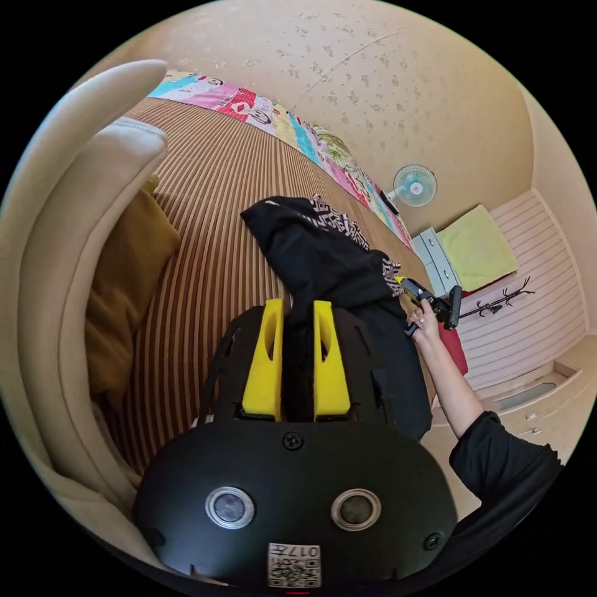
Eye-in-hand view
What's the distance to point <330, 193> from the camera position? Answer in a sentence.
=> It's 20.8 inches away.
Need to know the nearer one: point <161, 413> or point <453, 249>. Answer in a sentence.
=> Point <161, 413> is in front.
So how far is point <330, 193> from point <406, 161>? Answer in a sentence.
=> I'd say 54.6 inches.
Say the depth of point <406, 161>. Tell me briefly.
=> Roughly 43.7 inches from the viewpoint.
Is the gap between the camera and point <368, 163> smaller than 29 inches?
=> No.
